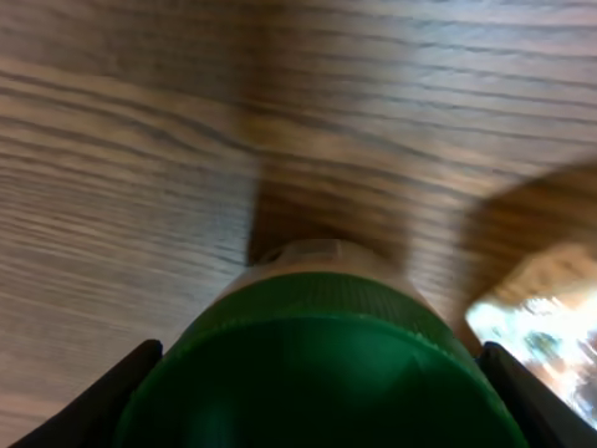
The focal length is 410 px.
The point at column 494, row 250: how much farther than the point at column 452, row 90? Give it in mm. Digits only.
22

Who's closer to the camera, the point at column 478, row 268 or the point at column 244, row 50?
point at column 244, row 50

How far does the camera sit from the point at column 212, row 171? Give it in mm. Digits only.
134

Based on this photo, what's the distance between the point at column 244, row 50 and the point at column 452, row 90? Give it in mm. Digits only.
61

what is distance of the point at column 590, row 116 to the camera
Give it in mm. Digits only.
116

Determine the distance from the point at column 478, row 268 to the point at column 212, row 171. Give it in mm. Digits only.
98

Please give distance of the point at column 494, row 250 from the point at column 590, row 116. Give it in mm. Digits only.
49

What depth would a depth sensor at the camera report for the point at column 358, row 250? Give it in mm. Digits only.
137

